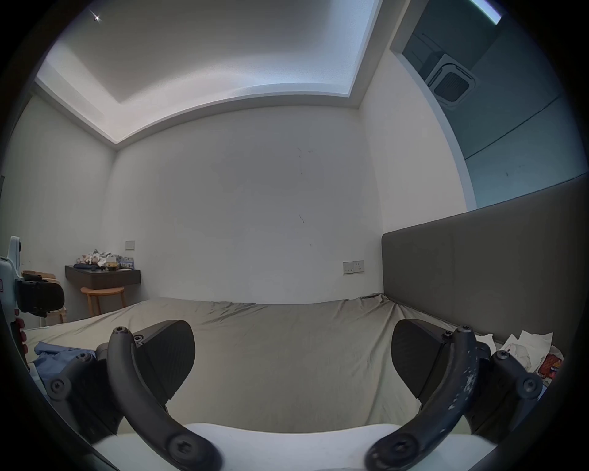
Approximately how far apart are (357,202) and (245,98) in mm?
1484

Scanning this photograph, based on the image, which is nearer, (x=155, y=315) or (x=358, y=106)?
(x=155, y=315)

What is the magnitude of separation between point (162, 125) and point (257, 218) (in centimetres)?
174.0

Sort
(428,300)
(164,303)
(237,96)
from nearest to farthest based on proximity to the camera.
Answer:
(428,300) < (164,303) < (237,96)

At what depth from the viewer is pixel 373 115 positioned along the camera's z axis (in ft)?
4.013

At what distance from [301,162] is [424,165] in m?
0.967

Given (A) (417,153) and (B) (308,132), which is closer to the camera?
(A) (417,153)

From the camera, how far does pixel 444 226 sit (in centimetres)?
61.0

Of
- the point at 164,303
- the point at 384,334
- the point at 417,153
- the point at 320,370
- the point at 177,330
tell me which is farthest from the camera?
the point at 164,303

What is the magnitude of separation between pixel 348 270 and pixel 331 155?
992 mm

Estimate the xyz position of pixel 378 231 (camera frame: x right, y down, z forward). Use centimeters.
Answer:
(69.9, -3.6, 134.7)

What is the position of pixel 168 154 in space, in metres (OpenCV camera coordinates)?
(-1.356, -0.879, 1.414)

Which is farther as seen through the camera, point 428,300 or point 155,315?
point 155,315

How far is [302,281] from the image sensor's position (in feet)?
4.269

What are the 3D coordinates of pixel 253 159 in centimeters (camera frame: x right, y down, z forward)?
(-36.2, -66.8, 140.6)

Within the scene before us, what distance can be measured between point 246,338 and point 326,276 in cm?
77.8

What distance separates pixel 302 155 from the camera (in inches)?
55.68

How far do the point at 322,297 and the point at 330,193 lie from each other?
0.841 m

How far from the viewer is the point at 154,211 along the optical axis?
1347mm

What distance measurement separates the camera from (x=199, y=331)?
0.718 meters

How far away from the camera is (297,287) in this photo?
129.6 cm

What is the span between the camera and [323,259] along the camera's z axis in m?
1.322

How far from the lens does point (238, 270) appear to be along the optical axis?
4.281ft
